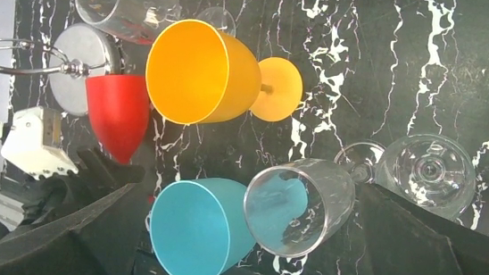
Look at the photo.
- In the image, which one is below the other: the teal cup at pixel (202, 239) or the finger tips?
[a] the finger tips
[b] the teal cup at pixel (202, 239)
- [b] the teal cup at pixel (202, 239)
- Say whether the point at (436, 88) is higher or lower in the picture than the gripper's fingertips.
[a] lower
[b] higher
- [b] higher
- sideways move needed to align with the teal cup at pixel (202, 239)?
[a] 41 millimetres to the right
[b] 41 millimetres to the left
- [b] 41 millimetres to the left
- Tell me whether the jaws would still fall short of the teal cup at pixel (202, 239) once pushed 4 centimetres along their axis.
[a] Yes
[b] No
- [a] Yes
